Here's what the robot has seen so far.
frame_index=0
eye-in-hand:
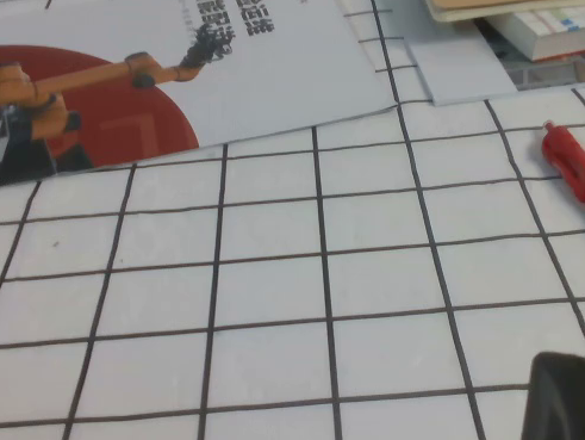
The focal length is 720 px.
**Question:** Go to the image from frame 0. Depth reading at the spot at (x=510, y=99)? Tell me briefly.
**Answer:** 41 centimetres, roughly.

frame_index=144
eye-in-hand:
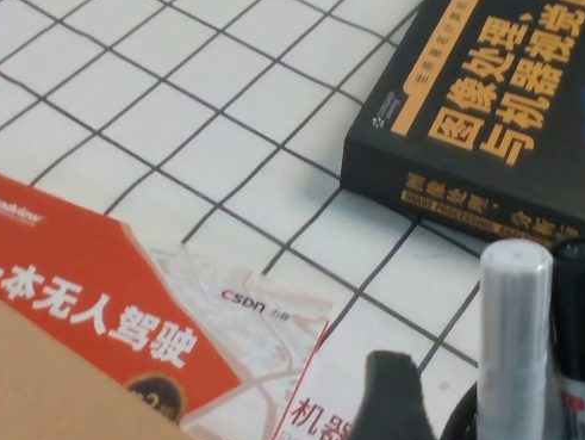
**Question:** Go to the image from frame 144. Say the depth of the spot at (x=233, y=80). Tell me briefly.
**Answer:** Approximately 38 centimetres.

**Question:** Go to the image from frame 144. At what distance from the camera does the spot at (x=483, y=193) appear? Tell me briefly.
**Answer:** Roughly 30 centimetres.

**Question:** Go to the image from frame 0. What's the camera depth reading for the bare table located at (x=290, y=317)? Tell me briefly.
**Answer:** Roughly 29 centimetres from the viewpoint.

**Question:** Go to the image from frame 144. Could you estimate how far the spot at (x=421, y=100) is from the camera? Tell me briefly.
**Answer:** Estimated at 33 centimetres.

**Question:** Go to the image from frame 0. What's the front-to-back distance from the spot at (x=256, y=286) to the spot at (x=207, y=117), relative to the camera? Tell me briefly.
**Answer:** Looks like 11 centimetres.

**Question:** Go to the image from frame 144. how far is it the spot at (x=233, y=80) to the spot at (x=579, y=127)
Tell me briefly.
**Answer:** Looks like 17 centimetres.

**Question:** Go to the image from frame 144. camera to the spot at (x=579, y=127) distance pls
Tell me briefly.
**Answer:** Somewhere near 32 centimetres.

